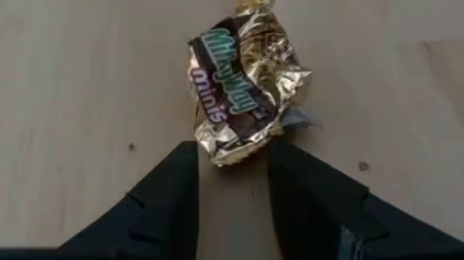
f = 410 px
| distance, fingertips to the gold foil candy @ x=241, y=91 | 0.02 m |
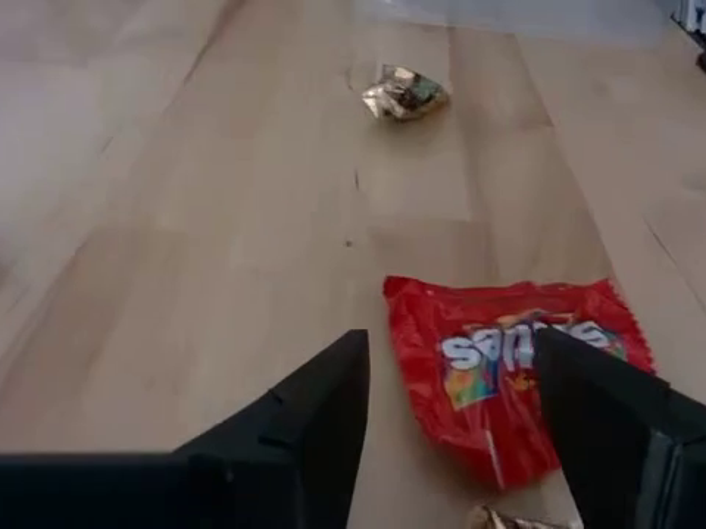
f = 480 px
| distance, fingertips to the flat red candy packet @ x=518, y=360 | 0.03 m |
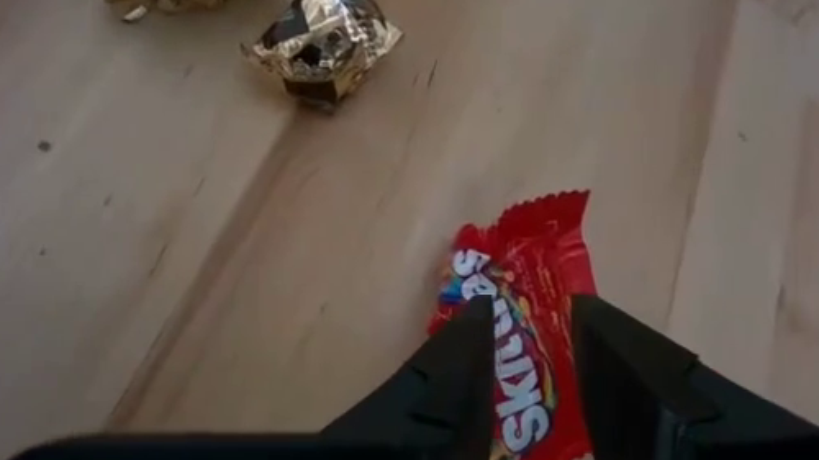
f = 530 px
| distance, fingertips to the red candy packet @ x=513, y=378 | 0.03 m |
